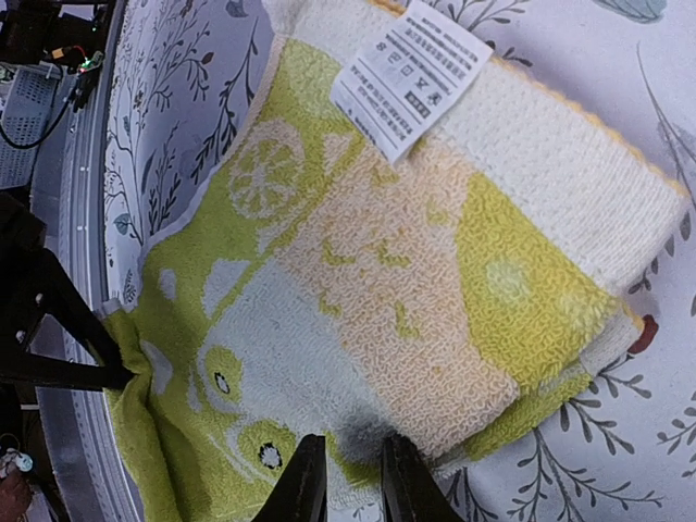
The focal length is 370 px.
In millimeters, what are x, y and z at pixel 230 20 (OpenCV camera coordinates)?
(-64, -128, 164)

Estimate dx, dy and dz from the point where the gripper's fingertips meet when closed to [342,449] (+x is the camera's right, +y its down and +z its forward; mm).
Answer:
(-4, 4, 6)

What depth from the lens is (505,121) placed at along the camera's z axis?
8.0 centimetres

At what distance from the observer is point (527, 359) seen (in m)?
0.074

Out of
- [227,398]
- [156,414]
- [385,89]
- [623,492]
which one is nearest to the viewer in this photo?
[623,492]

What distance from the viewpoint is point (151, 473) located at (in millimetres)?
138

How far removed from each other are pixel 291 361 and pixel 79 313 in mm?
122

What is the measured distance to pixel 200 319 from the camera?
14.0 centimetres

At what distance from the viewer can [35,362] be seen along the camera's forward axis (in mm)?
120

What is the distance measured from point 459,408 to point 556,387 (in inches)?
0.93

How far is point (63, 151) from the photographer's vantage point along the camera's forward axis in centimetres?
38.4

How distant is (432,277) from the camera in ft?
0.296

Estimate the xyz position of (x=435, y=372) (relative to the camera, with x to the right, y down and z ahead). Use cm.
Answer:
(2.1, 2.8, 8.6)

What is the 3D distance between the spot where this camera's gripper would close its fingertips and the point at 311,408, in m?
0.020

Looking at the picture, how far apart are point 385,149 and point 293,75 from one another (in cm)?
5.6

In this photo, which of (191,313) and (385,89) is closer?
(385,89)

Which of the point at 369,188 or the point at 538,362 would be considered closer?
the point at 538,362

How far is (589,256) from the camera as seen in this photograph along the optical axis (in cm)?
6.8

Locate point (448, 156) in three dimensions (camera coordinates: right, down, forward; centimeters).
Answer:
(2.5, -2.6, 8.9)

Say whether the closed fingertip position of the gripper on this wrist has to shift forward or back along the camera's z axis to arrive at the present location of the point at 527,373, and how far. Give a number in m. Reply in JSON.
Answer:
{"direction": "back", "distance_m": 0.020}

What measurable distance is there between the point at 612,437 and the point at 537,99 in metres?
0.083

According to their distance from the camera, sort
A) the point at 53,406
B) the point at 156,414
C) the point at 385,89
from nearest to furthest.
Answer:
the point at 385,89 → the point at 156,414 → the point at 53,406

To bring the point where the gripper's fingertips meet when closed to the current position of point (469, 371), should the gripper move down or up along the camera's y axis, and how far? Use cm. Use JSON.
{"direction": "up", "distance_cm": 2.6}

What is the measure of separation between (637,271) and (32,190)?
97.0 centimetres

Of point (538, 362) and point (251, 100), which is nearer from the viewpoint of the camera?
point (538, 362)

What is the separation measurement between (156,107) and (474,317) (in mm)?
225

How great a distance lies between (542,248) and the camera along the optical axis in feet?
0.246
